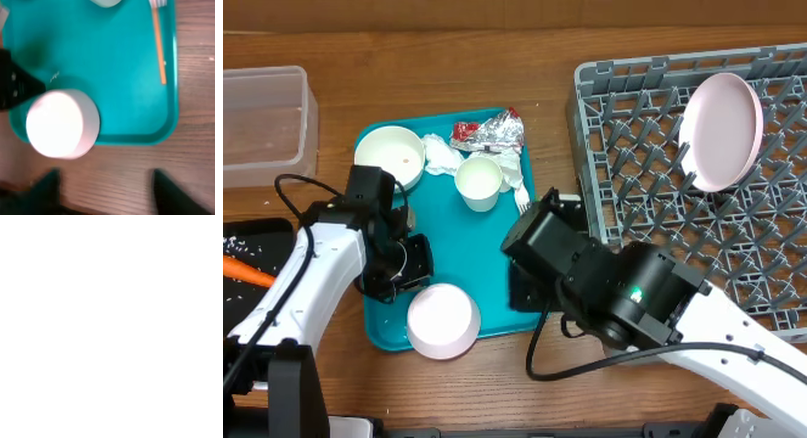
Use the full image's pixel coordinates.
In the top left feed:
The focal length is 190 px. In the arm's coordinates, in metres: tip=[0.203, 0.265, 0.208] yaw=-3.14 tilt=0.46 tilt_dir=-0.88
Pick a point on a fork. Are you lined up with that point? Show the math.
Fork: pixel (159, 48)
Going straight down, the gripper lands at: (147, 118)
Error right in the picture ~ 0.015 m
Error up in the picture ~ 0.106 m
Picture right, in the arm's axes = (cos(yaw), sin(yaw)) = (cos(-3.14), sin(-3.14)) = (-1.000, -0.002)
Picture up, in the arm's axes = (-sin(yaw), cos(yaw)) = (0.002, -1.000)
Move = error right * picture right + error up * picture up = 0.015 * (-1.000, -0.002) + 0.106 * (0.002, -1.000) = (-0.015, -0.106) m
Target = tip + move = (0.203, 0.265) + (-0.015, -0.106) = (0.188, 0.159) m
Distance to move = sqrt((-0.015)**2 + (-0.106)**2) = 0.107 m
Lined up (within 0.02 m)? 0.107 >= 0.02, so no
